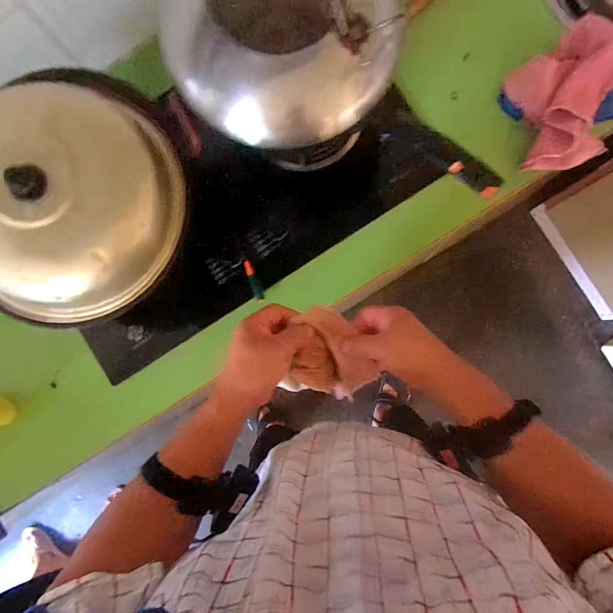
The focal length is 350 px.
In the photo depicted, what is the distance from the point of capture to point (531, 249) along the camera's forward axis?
1.35 metres

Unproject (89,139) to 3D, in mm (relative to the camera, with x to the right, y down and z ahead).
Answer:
(-286, -219, 517)

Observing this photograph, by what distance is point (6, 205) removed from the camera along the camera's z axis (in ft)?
1.64

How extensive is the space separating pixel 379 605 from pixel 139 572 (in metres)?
0.22

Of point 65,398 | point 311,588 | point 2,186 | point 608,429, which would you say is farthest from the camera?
point 608,429

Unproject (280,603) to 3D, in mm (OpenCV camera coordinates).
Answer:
(-15, 179, 199)

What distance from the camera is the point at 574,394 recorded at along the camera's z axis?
4.175ft

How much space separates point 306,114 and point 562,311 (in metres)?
1.27

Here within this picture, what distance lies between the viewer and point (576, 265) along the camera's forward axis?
1.25m

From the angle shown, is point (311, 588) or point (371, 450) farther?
point (371, 450)

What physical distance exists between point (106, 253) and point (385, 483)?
1.483 feet

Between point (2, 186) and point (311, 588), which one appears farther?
point (2, 186)

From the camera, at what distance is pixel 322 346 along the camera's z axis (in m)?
0.44

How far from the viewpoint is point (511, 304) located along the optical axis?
1.41m

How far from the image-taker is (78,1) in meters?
0.62

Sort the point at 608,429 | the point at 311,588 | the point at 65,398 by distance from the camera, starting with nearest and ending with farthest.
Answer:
the point at 311,588 → the point at 65,398 → the point at 608,429

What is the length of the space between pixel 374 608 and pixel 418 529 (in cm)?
8.0

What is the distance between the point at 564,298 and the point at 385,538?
1.41 metres

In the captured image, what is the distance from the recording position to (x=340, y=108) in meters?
0.54

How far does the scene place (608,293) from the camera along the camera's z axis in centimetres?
122.2

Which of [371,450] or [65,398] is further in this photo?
[65,398]

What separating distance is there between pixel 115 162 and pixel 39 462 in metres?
0.67

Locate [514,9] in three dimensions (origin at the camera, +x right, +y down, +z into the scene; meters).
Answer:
(0.367, -0.513, 0.645)
